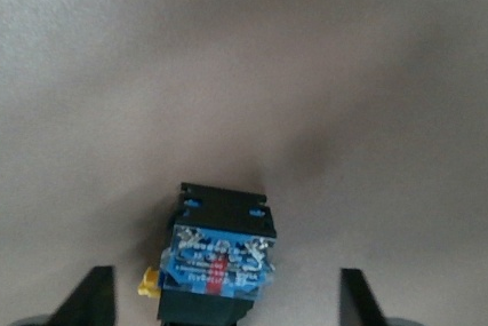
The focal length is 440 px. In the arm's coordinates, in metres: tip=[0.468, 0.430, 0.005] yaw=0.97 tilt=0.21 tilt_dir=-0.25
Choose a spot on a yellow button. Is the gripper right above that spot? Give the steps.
Yellow button: pixel (216, 287)
Going straight down, the gripper lands at: (230, 284)
Offset right in the image ≈ -0.004 m
Offset up in the image ≈ 0.018 m
Image right, in the arm's axes = (cos(yaw), sin(yaw)) = (cos(0.97), sin(0.97)) = (0.565, 0.825)
Image up, in the arm's axes = (-sin(yaw), cos(yaw)) = (-0.825, 0.565)
Move = offset right × image right + offset up × image up = -0.004 × (0.565, 0.825) + 0.018 × (-0.825, 0.565) = (-0.017, 0.007) m
Target = tip + move = (0.468, 0.430) + (-0.017, 0.007) = (0.451, 0.437) m
Distance to move = √((-0.017)² + 0.007²) = 0.018 m
Lined up (within 0.02 m)? 0.018 < 0.02, so yes
